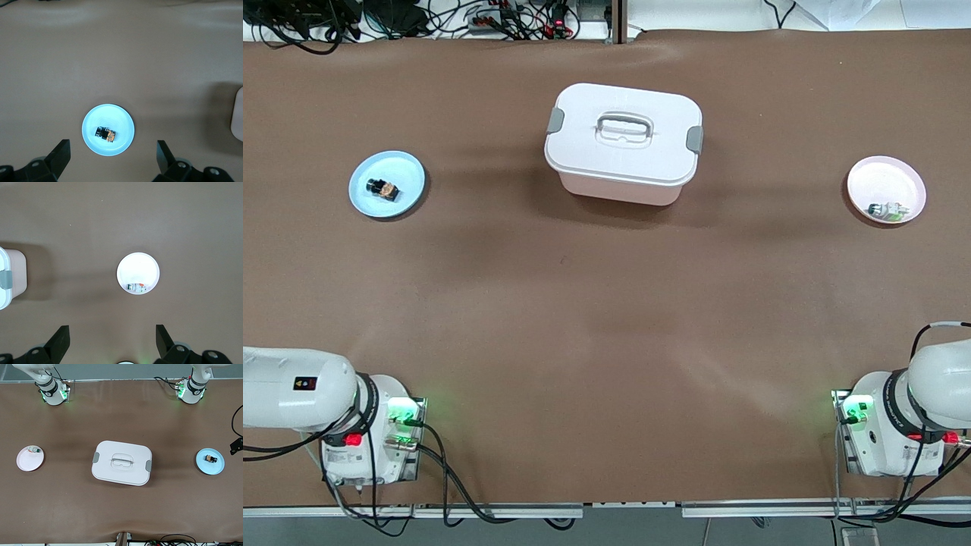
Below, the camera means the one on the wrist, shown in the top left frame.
How far forward must the end effector still travel before its fingertips draw level with the blue plate near x=121, y=121? [centimeters]
Answer: About 35.9 cm.
The orange switch near x=105, y=134 right of the gripper? Return a boolean.
Answer: False
Which way is the blue plate near x=121, y=121 from the fingertips, left or right, and how far? [centimeters]
Answer: Right by 0.6 cm.
How far should I advance the hand so its fingertips are level with the orange switch near x=105, y=134? [centimeters]
Answer: About 33.3 cm.
